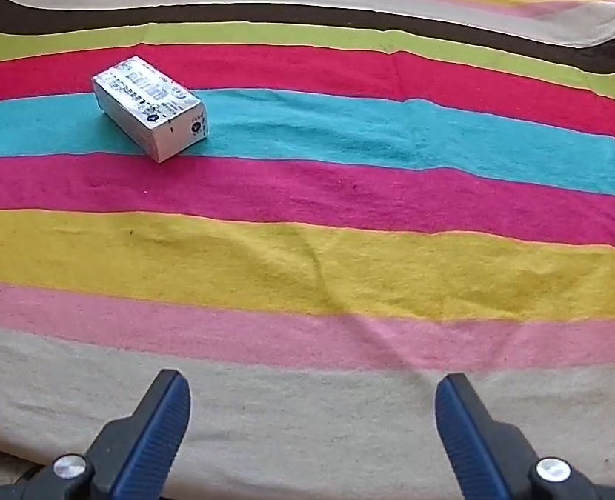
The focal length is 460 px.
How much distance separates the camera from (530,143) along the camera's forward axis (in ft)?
0.834

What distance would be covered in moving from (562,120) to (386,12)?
0.182 metres

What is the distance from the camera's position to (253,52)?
29.8 centimetres

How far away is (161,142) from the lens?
21.5 centimetres

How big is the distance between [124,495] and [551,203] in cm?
23.6

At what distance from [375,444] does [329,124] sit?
0.171 metres

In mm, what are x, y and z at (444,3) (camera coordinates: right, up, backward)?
(136, 248, -395)

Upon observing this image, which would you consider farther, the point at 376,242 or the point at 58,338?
the point at 376,242

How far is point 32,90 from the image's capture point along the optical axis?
0.273m

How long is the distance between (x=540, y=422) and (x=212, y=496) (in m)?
0.124

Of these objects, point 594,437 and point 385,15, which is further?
point 385,15

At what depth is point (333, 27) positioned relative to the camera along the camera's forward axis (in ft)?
1.093

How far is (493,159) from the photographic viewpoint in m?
0.241

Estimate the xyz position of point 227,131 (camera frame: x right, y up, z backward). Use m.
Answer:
(-0.043, 0.065, -0.241)

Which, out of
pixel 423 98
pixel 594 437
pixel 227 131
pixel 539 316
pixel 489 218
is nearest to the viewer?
pixel 594 437

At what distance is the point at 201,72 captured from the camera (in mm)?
280

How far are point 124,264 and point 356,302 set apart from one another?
99mm

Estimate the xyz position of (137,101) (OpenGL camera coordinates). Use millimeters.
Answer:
(-88, 77, -217)

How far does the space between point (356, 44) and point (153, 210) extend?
206 mm

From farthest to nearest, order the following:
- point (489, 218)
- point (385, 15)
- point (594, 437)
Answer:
point (385, 15) > point (489, 218) > point (594, 437)

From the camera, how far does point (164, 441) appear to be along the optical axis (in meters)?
0.092

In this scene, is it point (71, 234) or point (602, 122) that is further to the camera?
point (602, 122)

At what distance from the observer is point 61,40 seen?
1.058ft
